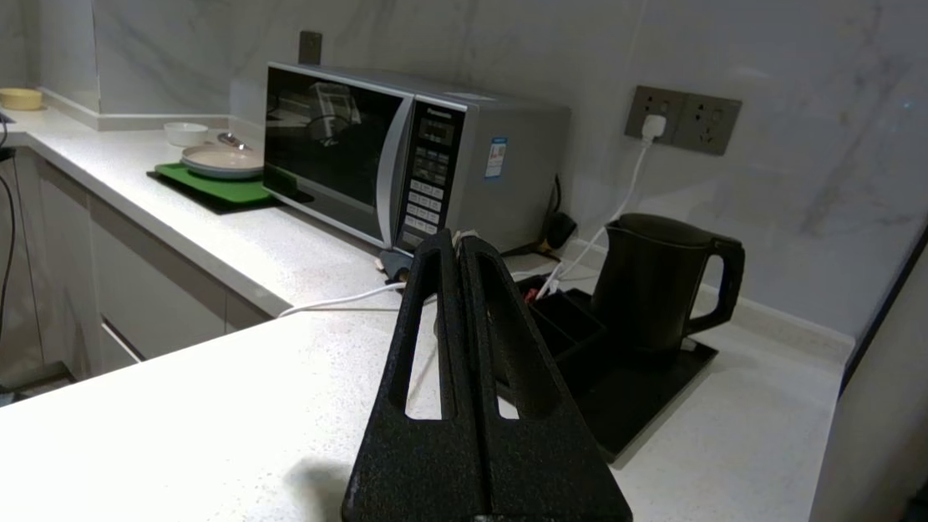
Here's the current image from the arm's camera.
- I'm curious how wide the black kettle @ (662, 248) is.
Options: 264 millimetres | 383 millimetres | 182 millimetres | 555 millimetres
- 182 millimetres
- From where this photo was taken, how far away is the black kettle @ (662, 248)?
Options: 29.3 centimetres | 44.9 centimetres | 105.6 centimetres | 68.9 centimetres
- 68.9 centimetres
